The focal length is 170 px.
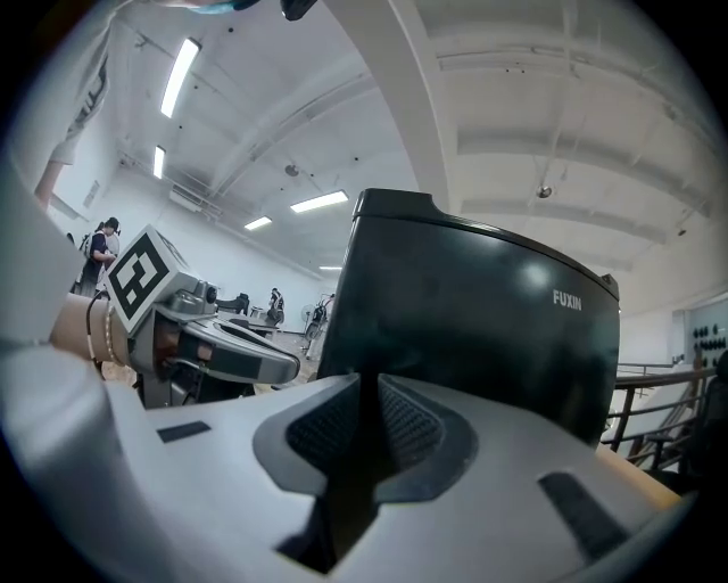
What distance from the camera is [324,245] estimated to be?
20.029 ft

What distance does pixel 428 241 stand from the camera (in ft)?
0.39

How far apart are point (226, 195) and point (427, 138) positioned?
542.2cm

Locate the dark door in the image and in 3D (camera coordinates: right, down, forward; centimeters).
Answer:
(479, 319), at (7.7, 1.7, 10.5)

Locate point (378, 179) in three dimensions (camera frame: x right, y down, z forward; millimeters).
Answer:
(210, -2156, 2888)

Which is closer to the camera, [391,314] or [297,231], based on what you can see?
[391,314]

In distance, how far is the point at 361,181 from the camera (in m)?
3.02

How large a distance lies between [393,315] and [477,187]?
142.37 inches

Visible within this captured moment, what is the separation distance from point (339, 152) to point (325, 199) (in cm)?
90.7

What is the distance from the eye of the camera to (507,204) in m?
2.56

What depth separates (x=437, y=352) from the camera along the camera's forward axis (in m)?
0.11

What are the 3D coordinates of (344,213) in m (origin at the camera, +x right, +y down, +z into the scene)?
(-0.581, -2.041, 4.114)

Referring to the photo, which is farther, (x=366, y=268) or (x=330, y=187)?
(x=330, y=187)

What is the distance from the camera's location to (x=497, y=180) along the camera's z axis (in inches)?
85.44

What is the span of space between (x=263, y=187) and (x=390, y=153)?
10.073ft

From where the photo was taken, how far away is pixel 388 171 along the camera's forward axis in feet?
8.74

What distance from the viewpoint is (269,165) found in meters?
2.70

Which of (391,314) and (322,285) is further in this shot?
(322,285)
